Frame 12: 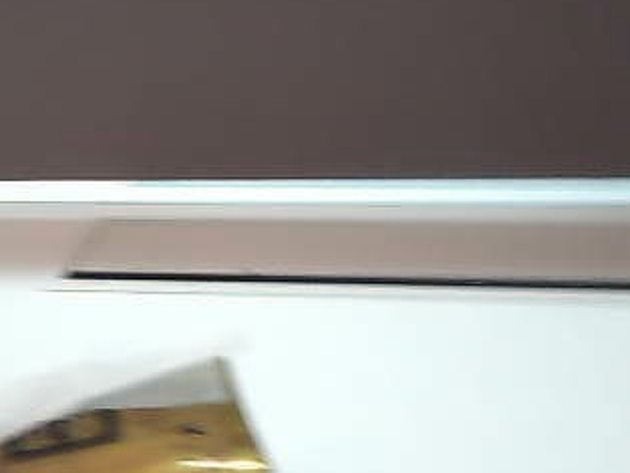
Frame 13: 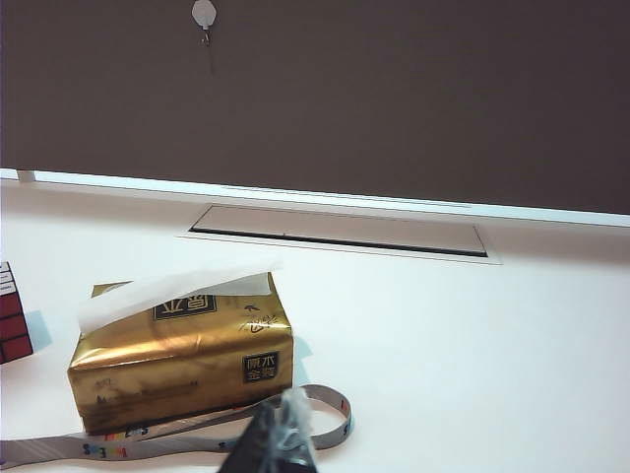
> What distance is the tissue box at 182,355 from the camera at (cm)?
Approx. 27.6 cm
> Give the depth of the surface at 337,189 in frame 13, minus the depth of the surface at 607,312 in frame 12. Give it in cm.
12.9 cm
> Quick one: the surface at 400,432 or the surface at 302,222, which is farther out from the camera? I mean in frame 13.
The surface at 302,222
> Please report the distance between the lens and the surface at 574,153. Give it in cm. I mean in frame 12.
Approx. 64.2 cm
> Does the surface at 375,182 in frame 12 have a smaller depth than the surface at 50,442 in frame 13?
No
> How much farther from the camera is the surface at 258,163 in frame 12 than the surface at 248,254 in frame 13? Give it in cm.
14.5 cm
